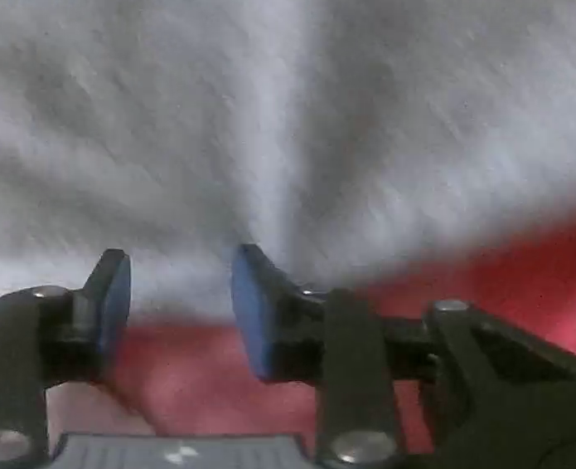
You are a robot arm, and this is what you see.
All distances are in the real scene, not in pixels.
Between pixel column 279, row 31 and pixel column 81, row 135, the distance is 5 cm.
Pixel column 279, row 31 is at a depth of 13 cm.
The 3D distance between pixel column 18, row 390 and pixel column 334, row 455 comes to 4 cm.
